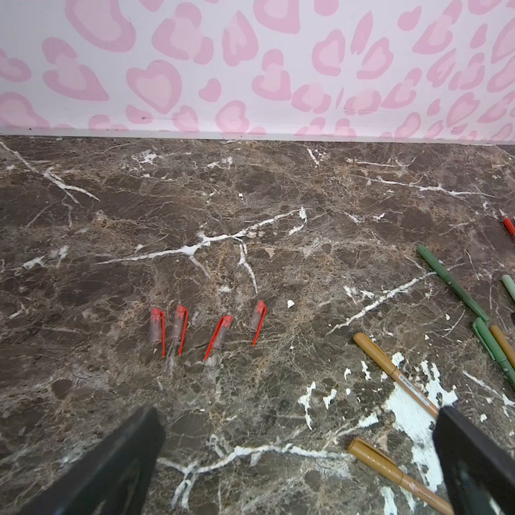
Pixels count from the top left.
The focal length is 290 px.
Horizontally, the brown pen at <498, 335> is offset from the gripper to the right.
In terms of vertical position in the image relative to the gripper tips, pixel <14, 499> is further down.
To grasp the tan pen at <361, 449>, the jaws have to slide right.
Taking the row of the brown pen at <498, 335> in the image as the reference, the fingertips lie below it.
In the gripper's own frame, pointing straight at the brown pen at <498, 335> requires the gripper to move down.
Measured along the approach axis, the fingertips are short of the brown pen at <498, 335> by 9.9 inches.
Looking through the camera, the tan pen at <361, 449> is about 11.5 inches away.
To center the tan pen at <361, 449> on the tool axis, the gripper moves 2.8 inches right and 8.1 inches down.
